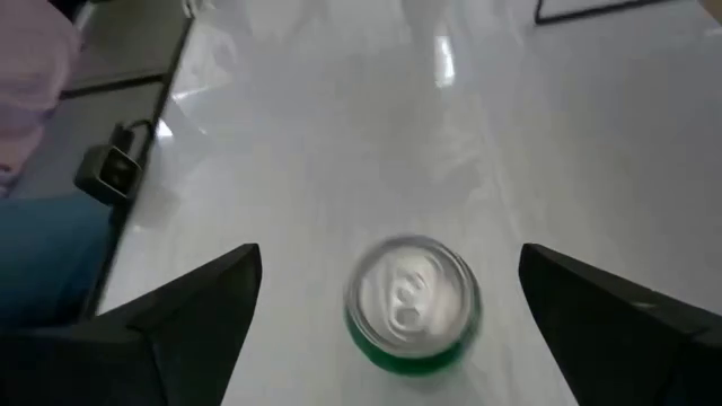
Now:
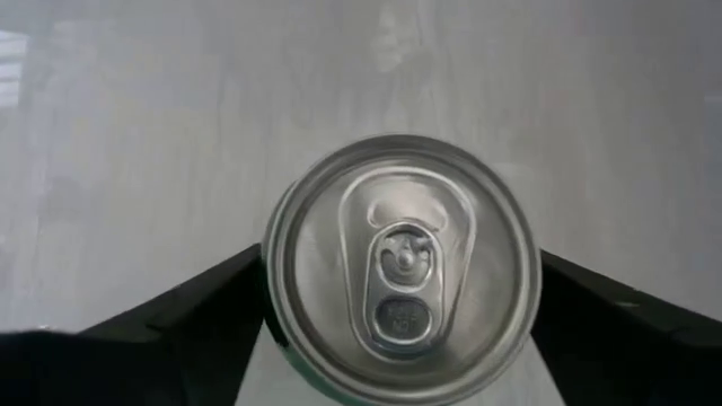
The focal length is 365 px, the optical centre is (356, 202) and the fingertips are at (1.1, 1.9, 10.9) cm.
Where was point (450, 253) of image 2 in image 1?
[431, 288]
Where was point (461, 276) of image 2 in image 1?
[435, 299]
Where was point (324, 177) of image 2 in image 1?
[375, 255]
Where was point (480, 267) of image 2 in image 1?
[445, 296]
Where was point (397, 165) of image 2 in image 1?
[410, 249]
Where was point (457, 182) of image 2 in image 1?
[437, 256]
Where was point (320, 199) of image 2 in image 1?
[373, 265]
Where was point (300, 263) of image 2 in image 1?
[363, 294]
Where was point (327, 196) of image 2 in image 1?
[376, 263]
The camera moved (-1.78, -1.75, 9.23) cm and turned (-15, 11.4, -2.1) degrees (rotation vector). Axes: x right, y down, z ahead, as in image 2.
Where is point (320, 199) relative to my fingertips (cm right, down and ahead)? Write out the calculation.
Same point in image 1: (373, 265)
Lens distortion: small
Corrected for the turn = (373, 265) rotated by (15, -11.4, 2.1) degrees = (299, 168)
Parallax in y = 168 - 199 = -31 px
Pixels from centre = 168 - 202 = -34 px
Depth = (focal length * move down - pixels from centre * move ahead) / parallax = (365 * (-1.75) - (-34) * 9.23) / (-31) = (-638.75 - (-313.82)) / (-31) = -324.93 / (-31) = 10.5 cm
Right of the camera = (x - centre x) * depth / focal length = (320 - 356) * 10.5 / 365 = -1.0 cm
Down from the camera = (y - centre y) * depth / focal length = (199 - 202) * 10.5 / 365 = -0.1 cm
Offset = (right, down, depth) - fingertips = (-1.0, -0.1, 10.5) - (1.1, 1.9, 10.9) = (-2.1, -2.0, -0.4) cm
Would the fingertips close on that exact spot? no
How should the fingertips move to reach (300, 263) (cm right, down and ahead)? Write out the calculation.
Same point in image 1: (363, 294)
Lens distortion: small
Corrected for the turn = (363, 294) rotated by (15, -11.4, 2.1) degrees = (289, 196)
Parallax in y = 196 - 263 = -67 px
Pixels from centre = 196 - 202 = -6 px
Depth = (focal length * move down - pixels from centre * move ahead) / parallax = (365 * (-1.75) - (-6) * 9.23) / (-67) = (-638.75 - (-55.38)) / (-67) = -583.37 / (-67) = 8.7 cm
Right of the camera = (x - centre x) * depth / focal length = (300 - 356) * 8.7 / 365 = -1.3 cm
Down from the camera = (y - centre y) * depth / focal length = (263 - 202) * 8.7 / 365 = 1.5 cm
Offset = (right, down, depth) - fingertips = (-1.3, 1.5, 8.7) - (1.1, 1.9, 10.9) = (-2.4, -0.4, -2.2) cm
Would the fingertips close on that exact spot? maybe
